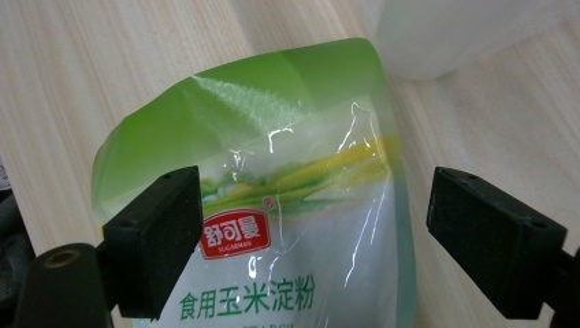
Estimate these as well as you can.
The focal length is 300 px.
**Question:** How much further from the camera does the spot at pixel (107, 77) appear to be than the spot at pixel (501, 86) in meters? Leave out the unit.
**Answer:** 0.035

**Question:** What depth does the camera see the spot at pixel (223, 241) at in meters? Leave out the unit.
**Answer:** 0.122

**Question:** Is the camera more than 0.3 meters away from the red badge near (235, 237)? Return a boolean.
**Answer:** False

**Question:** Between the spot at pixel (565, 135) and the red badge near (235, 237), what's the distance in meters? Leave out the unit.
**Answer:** 0.145

